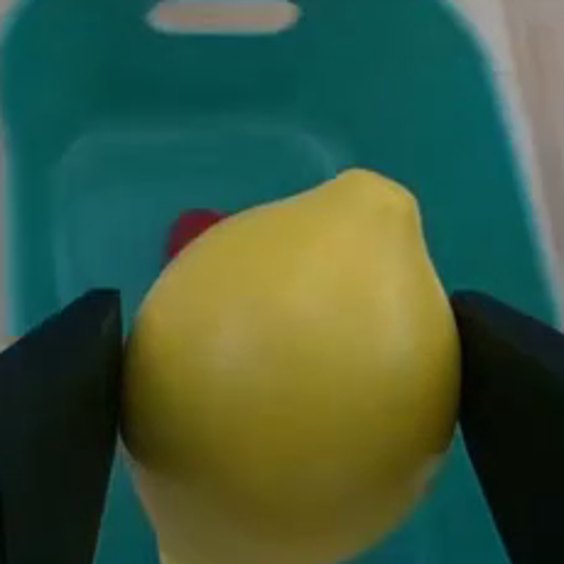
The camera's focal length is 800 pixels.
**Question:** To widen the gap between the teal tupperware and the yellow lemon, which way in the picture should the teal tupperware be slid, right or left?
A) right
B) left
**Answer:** B)

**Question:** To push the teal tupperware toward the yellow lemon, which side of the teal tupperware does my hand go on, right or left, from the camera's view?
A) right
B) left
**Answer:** B)

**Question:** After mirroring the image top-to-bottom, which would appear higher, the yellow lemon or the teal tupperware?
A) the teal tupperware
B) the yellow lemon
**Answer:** B)

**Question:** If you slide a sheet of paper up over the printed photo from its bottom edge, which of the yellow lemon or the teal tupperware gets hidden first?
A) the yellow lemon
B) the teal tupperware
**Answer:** A)

